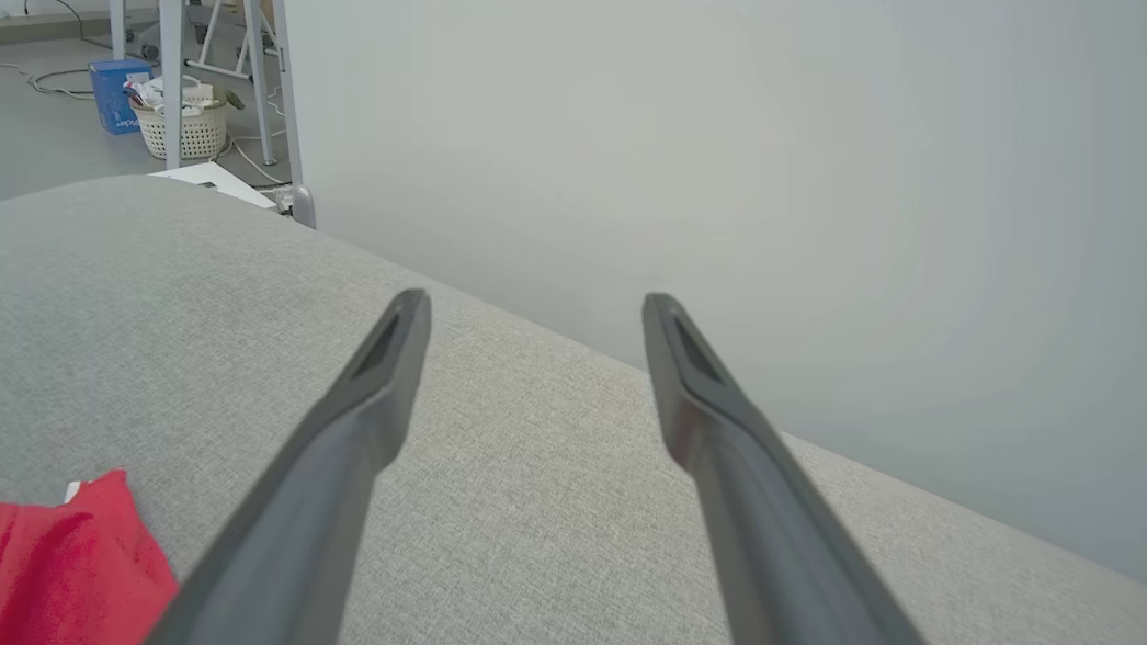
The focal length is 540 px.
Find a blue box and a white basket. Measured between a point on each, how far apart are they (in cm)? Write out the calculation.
Blue box: at (116, 70), depth ≈ 165.6 cm
White basket: at (204, 128), depth ≈ 152.6 cm
Difference in the image plane ≈ 41.8 cm
Depth difference = 165.6 - 152.6 = 13.0 cm
Distance = √(difference in the image plane² + depth difference²) = √(41.8² + 13.0²) = 43.8 cm
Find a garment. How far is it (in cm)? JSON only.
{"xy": [48, 578], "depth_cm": 20.9}
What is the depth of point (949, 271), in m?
0.433
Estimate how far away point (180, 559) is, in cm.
24.7
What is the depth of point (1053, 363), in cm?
41.5
